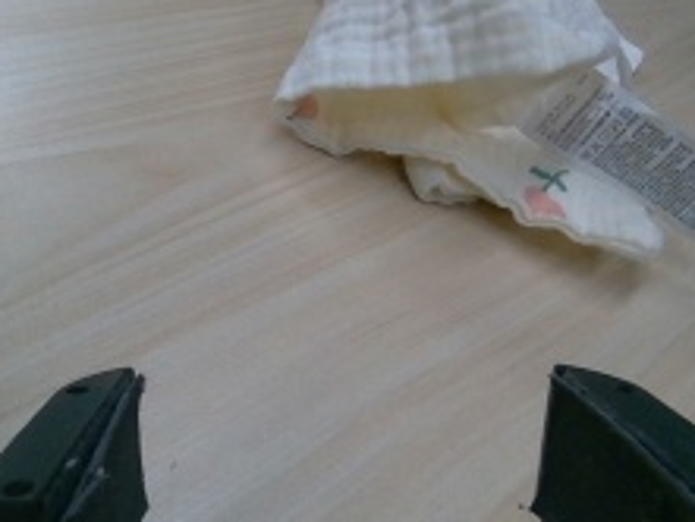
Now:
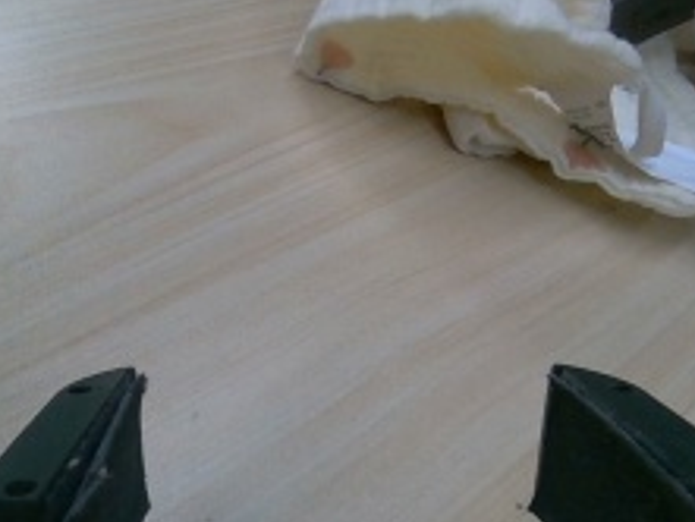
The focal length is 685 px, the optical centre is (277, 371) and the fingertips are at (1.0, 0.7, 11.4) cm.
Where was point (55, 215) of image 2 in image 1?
[37, 262]
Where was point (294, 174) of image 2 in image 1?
[273, 221]
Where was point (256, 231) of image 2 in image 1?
[235, 278]
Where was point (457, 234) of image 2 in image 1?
[427, 283]
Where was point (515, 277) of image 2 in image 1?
[486, 326]
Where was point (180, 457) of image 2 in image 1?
[163, 505]
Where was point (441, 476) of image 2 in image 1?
out of view
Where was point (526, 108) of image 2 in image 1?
[485, 155]
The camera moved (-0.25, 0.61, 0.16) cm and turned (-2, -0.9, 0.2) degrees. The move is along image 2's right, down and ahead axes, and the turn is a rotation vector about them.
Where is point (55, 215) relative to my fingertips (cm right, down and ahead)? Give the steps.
Same point in image 1: (37, 262)
Lens distortion: small
With the camera's turn undone = (37, 262) rotated by (2, 0.9, -0.2) degrees = (47, 239)
Disparity in y = 239 − 215 = 24 px
Pixels from centre = 239 − 371 = -132 px
Depth = (focal length × move down − pixels from centre × move ahead) ÷ disparity = (685 × 0.61 − (-132) × 0.16) ÷ 24 = (417.85 − (-21.12)) ÷ 24 = 438.97 ÷ 24 = 18.3 cm
Right of the camera = (x − centre x) × depth ÷ focal length = (55 − 277) × 18.3 ÷ 685 = -5.9 cm
Down from the camera = (y − centre y) × depth ÷ focal length = (215 − 371) × 18.3 ÷ 685 = -4.2 cm
From the fingertips = (right, down, depth) − fingertips = (-5.9, -4.2, 18.3) − (1.0, 0.7, 11.4) = (-6.9, -4.9, 6.9) cm
Is that point where the fingertips would close? no
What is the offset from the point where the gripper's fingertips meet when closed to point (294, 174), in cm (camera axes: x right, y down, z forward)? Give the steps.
Same point in image 1: (273, 221)
Lens distortion: small
With the camera's turn undone = (273, 221) rotated by (2, 0.9, -0.2) degrees = (283, 196)
Disparity in y = 196 − 174 = 22 px
Pixels from centre = 196 − 371 = -175 px
Depth = (focal length × move down − pixels from centre × move ahead) ÷ disparity = (685 × 0.61 − (-175) × 0.16) ÷ 22 = (417.85 − (-28)) ÷ 22 = 445.85 ÷ 22 = 20.3 cm
Right of the camera = (x − centre x) × depth ÷ focal length = (294 − 277) × 20.3 ÷ 685 = 0.5 cm
Down from the camera = (y − centre y) × depth ÷ focal length = (174 − 371) × 20.3 ÷ 685 = -5.8 cm
From the fingertips = (right, down, depth) − fingertips = (0.5, -5.8, 20.3) − (1.0, 0.7, 11.4) = (-0.5, -6.5, 8.9) cm
Is that point where the fingertips would close? no
